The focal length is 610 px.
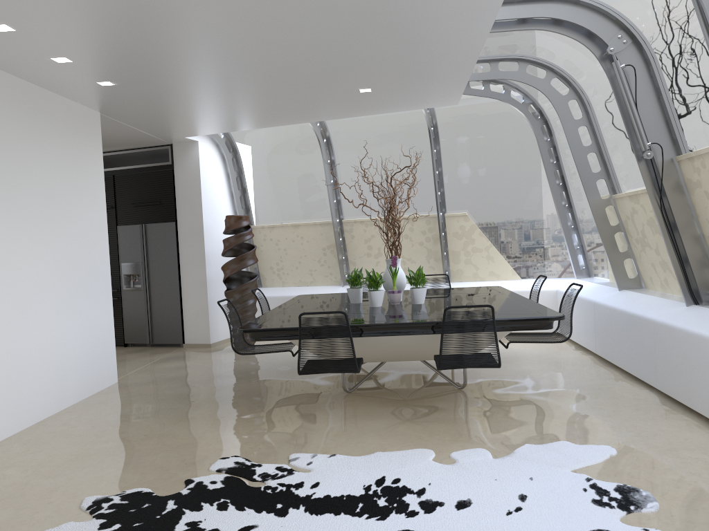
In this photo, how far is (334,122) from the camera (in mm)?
8617

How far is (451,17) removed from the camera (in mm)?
4257

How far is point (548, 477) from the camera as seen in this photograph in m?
3.43

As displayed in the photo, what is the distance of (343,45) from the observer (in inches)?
186

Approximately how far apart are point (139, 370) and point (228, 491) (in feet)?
13.8

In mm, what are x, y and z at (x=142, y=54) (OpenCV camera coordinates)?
(-1620, -1620, 4702)

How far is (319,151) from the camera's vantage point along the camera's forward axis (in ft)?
29.5

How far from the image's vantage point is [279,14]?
404cm

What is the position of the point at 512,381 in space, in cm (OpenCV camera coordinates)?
(148, 109, 576)

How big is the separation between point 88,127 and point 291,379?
131 inches

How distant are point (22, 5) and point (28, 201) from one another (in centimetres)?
196

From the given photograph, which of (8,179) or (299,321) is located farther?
(8,179)

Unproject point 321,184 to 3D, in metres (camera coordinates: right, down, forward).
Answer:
(-0.49, -1.20, 9.17)

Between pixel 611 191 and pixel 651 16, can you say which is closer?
pixel 651 16

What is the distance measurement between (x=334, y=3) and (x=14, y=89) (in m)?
2.94

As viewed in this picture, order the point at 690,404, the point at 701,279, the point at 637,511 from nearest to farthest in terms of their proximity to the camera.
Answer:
the point at 637,511 < the point at 690,404 < the point at 701,279

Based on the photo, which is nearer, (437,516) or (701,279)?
(437,516)

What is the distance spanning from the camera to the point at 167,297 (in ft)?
28.9

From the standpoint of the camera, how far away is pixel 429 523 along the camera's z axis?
2941mm

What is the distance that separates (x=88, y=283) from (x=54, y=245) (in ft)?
2.26

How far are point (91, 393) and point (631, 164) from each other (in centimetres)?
571

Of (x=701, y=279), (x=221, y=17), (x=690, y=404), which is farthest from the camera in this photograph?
(x=701, y=279)

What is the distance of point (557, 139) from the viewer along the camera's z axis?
25.8 feet
